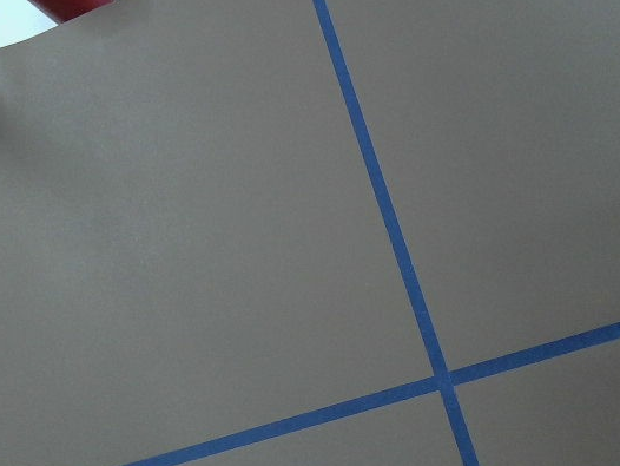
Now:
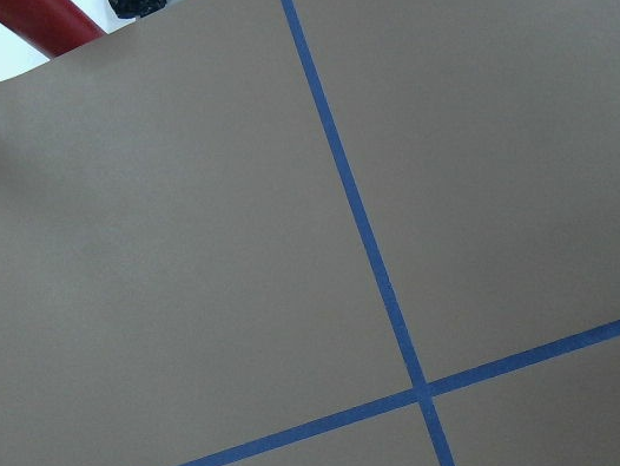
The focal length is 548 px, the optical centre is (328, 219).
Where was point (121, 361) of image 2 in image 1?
[130, 339]
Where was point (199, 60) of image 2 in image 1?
[216, 28]
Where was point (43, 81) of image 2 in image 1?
[50, 47]
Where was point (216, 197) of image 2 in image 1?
[231, 172]
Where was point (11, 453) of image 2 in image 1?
[14, 430]
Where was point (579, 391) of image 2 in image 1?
[608, 383]
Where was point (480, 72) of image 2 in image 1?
[513, 47]
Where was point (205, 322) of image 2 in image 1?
[218, 301]
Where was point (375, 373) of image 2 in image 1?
[394, 359]
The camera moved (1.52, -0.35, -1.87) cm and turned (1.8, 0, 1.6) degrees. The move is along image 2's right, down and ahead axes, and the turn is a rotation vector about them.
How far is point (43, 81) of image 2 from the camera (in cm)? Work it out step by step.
Match in image 1: (50, 47)
Lens distortion: small
Without the rotation = (50, 47) rotated by (-1.8, 0, -1.6) degrees = (48, 73)
Shift in y = 73 − 81 = -8 px, too small to triangulate
Depth ≈ 53.9 cm
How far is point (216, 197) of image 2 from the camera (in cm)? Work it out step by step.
Match in image 1: (231, 172)
Lens distortion: small
Without the rotation = (231, 172) rotated by (-1.8, 0, -1.6) degrees = (230, 192)
Shift in x = 230 − 216 = 14 px
Pixels from centre = 230 − 328 = -98 px
Depth = (focal length × move right − pixels from centre × move ahead) / shift = (548 × 1.52 − (-98) × (-1.87)) / 14 = (832.96 − 183.26) / 14 = 649.7 / 14 = 46.4 cm
